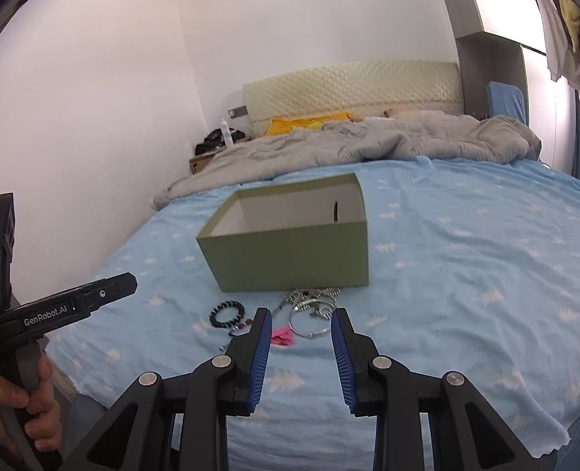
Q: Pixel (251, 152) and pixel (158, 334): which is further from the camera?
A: Pixel (251, 152).
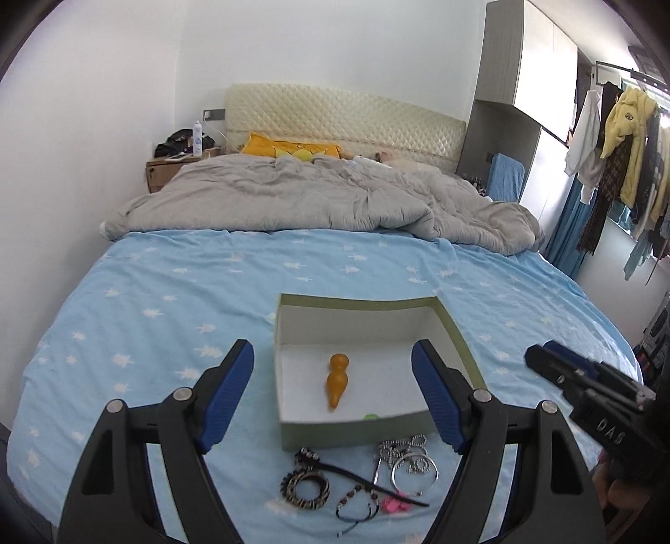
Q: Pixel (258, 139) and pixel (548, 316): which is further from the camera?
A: Pixel (258, 139).
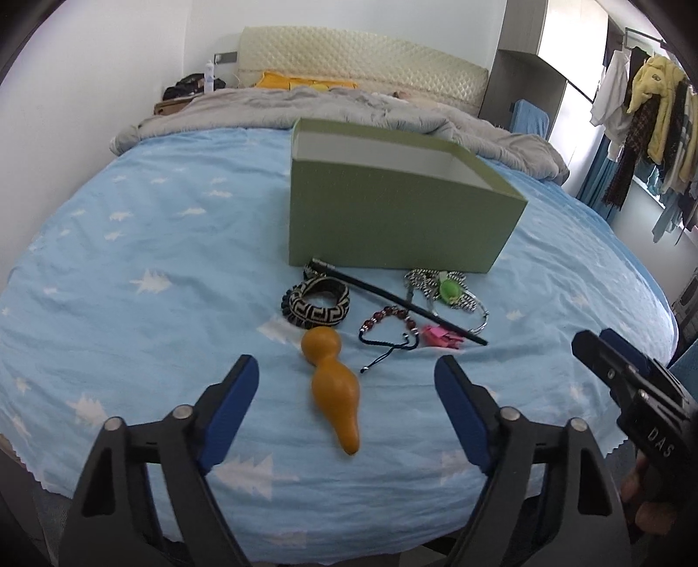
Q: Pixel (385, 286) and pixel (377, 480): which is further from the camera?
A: Pixel (385, 286).
